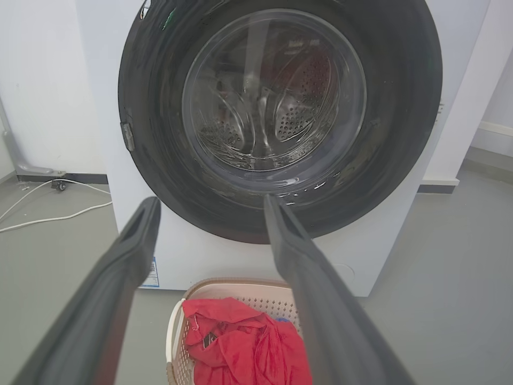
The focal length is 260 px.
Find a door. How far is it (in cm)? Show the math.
Location: (408, 107)
Endpoints: (120, 121), (434, 121)
Apparent size = 434 - 120 = 314 px
Physical size ~ 49.2 cm
Distance = focal length * physical size / apparent size = 260 * 49.2 / 314 = 40.7 cm
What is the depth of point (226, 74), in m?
0.444
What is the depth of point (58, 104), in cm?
102.4
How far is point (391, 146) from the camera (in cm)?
42.1
